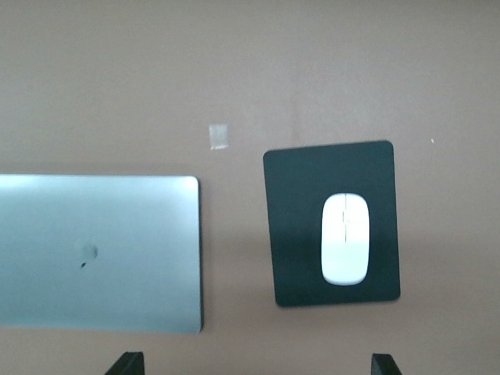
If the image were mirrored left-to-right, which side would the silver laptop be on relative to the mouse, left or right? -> right
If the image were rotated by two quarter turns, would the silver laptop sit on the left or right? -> right
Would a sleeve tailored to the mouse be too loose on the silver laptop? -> no
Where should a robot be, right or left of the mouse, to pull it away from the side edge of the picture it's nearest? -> left
